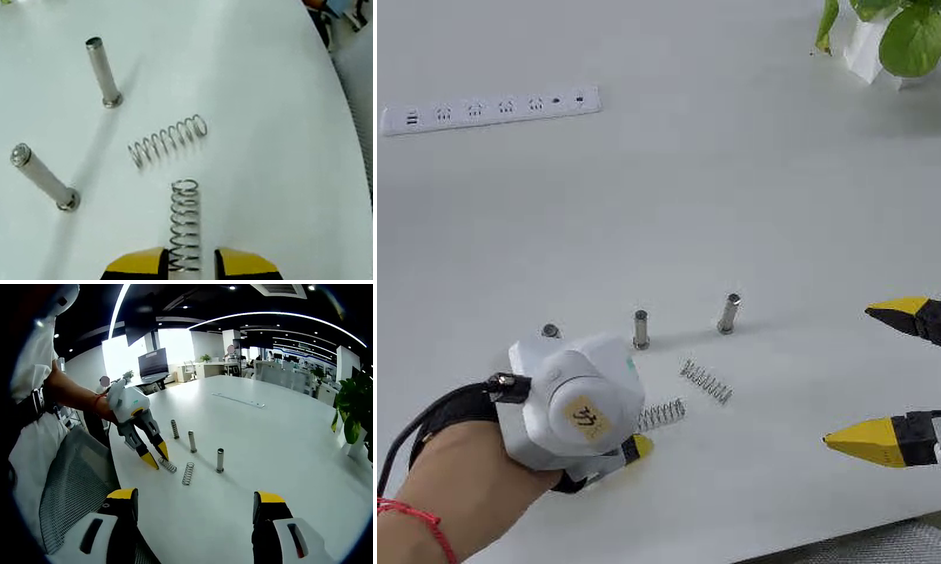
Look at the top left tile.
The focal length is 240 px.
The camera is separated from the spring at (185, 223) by 13.4cm.
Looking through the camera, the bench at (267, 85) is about 19.7cm away.
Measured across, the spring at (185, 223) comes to 1.7cm.
